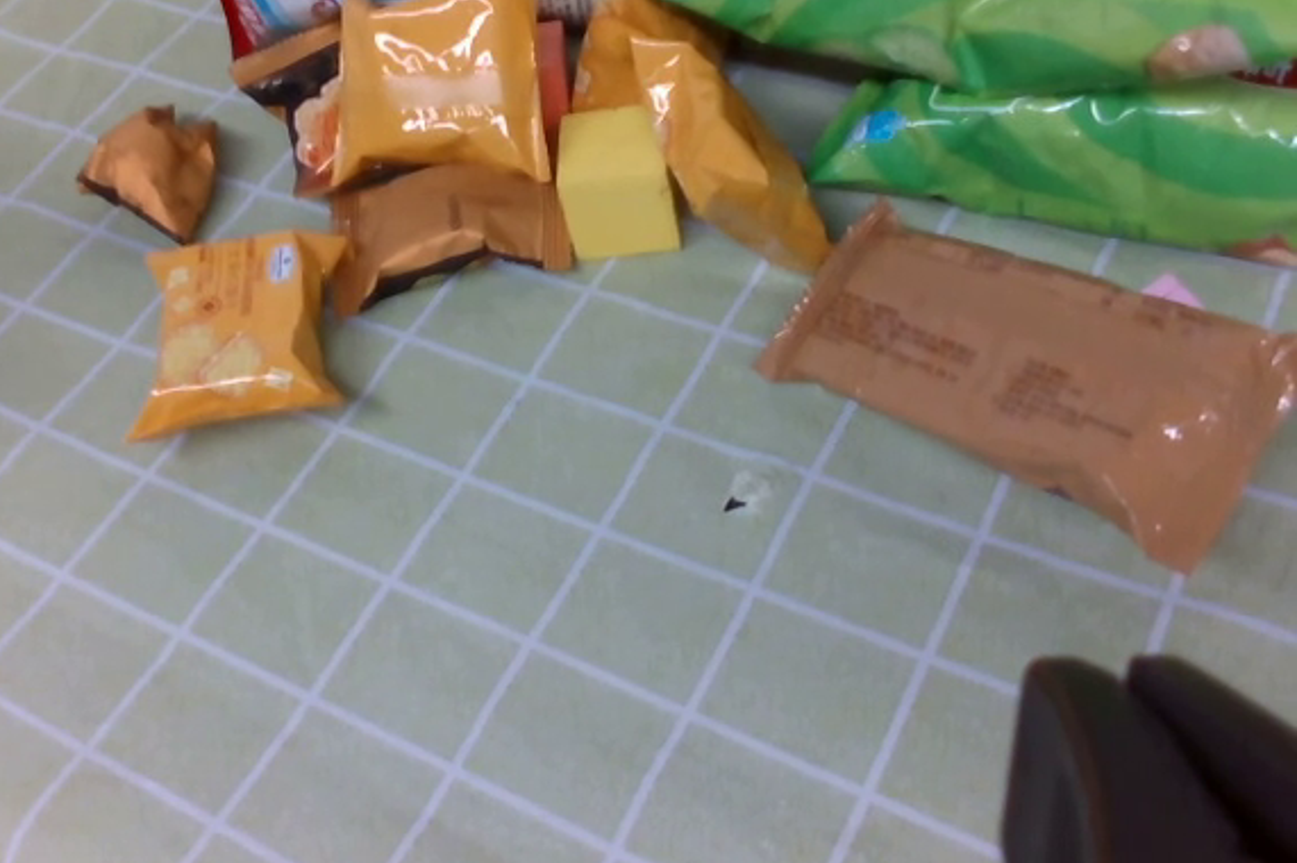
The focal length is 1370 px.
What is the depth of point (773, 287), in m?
0.435
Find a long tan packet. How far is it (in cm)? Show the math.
Location: (1039, 373)
Edges: (828, 260), (1257, 463)
Span in pixels = √((1257 − 828)² + (463 − 260)²) = 475 px
True span ≈ 13.2 cm
Distance = focal length × true span ÷ span in pixels = 1370 × 13.2 ÷ 475 = 38.1 cm
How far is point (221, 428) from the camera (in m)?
0.435
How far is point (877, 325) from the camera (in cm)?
38.8
